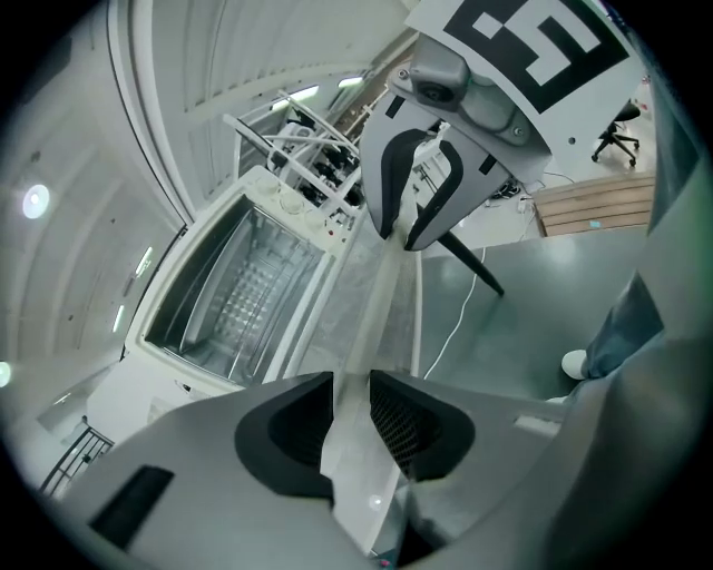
[request] Which one is deeper in the image, the spot at pixel (291,236) or the spot at pixel (220,235)? Answer in a sentence.
[reply] For the spot at pixel (220,235) versus the spot at pixel (291,236), the deeper object is the spot at pixel (291,236).
[request] Which one is deeper in the image, the spot at pixel (492,316) or the spot at pixel (458,248)? Answer in a sentence.
[reply] For the spot at pixel (458,248) versus the spot at pixel (492,316), the deeper object is the spot at pixel (492,316).
[request] Which one is deeper in the image, the spot at pixel (475,343) or the spot at pixel (398,257)? Answer in a sentence.
[reply] For the spot at pixel (398,257) versus the spot at pixel (475,343), the deeper object is the spot at pixel (475,343).
